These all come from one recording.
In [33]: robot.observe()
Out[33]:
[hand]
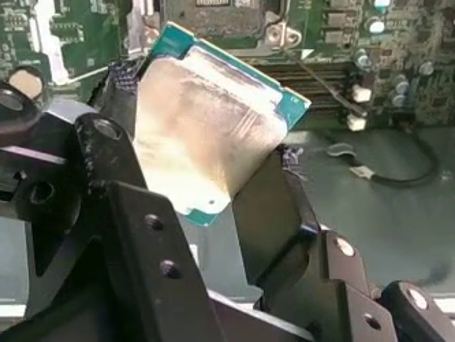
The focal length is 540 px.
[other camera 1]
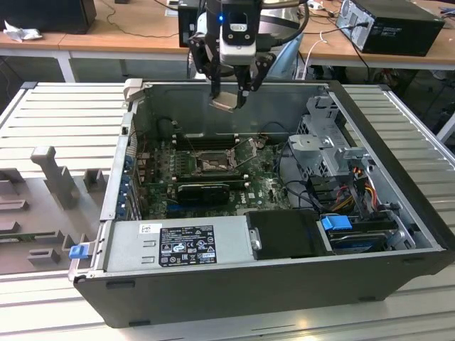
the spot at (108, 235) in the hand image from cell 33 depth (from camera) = 8.3 cm
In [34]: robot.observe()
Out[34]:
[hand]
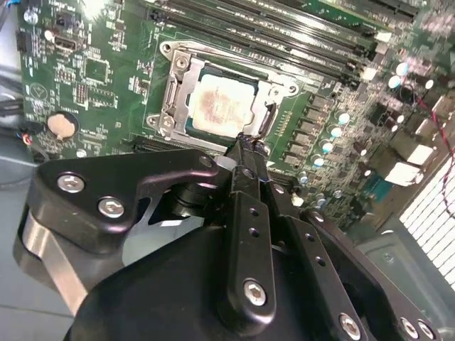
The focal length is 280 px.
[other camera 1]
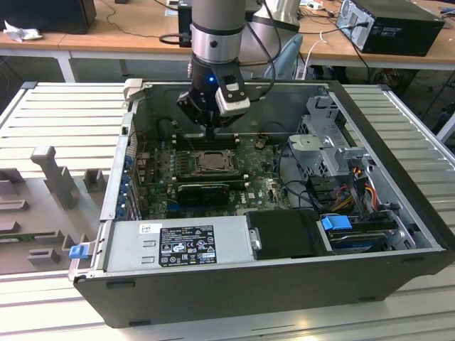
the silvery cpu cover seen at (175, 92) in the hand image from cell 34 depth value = 20.2 cm
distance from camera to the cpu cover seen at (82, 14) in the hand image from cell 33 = 29.9 cm
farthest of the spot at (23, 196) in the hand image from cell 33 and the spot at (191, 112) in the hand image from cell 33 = the spot at (191, 112) in the hand image from cell 33
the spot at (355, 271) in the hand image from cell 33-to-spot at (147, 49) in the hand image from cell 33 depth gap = 19.3 cm
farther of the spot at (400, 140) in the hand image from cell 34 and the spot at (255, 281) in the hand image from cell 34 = the spot at (400, 140) in the hand image from cell 34
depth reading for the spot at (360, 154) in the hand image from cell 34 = 22.6 cm
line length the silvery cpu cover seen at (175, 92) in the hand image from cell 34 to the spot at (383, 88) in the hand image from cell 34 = 15.3 cm
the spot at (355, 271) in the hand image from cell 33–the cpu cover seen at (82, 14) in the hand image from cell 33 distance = 23.9 cm
